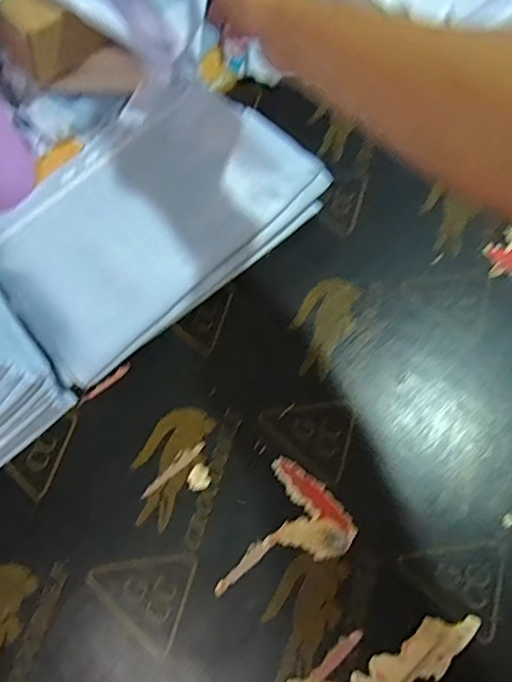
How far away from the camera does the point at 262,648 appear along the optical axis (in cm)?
42.9

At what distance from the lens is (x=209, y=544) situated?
458 mm

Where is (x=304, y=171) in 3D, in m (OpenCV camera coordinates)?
(0.046, -0.159, 0.534)

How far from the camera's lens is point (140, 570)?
44.8 cm

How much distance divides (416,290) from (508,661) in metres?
0.330

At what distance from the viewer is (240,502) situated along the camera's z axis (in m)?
0.473

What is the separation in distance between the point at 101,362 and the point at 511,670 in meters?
0.420

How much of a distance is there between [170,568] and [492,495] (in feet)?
0.932

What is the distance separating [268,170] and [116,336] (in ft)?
0.716

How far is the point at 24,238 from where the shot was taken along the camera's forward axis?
20.76 inches

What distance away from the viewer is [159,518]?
469mm

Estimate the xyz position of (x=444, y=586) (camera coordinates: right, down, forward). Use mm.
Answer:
(155, 206, 451)

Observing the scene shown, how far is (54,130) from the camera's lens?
58.9 cm

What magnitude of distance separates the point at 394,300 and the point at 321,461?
0.580ft

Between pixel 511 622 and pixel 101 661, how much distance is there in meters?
0.330

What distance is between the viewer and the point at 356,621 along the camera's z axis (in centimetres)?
43.8

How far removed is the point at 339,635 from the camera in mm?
433

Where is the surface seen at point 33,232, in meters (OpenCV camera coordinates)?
(-0.218, -0.102, 0.531)
